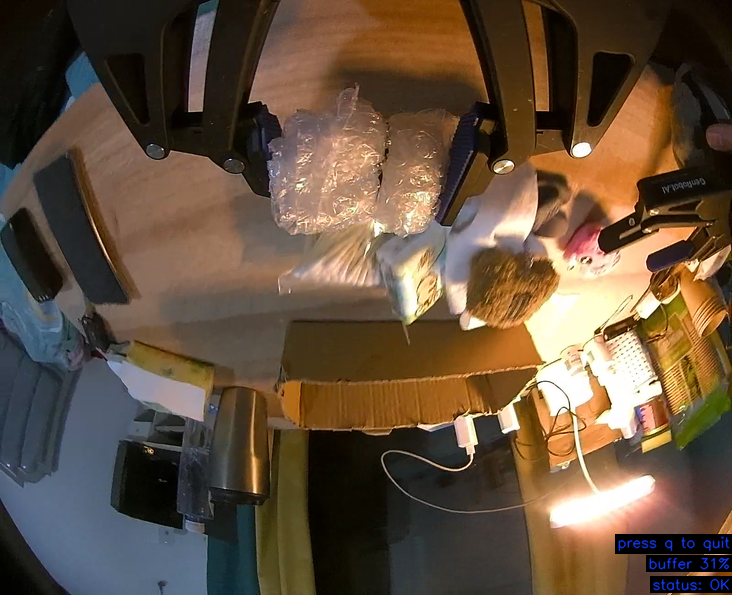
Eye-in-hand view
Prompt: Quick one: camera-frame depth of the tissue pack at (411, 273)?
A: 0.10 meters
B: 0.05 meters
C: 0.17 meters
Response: C

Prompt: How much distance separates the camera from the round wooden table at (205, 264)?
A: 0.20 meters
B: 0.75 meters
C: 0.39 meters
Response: A

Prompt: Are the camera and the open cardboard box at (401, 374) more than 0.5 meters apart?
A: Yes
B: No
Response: B

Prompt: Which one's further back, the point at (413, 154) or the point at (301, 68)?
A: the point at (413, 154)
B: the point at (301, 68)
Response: B

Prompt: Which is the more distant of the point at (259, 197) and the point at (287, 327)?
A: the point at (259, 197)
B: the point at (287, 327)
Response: B

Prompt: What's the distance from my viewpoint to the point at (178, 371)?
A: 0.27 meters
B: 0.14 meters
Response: A

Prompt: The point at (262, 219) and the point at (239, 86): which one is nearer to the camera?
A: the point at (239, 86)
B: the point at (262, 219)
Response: A

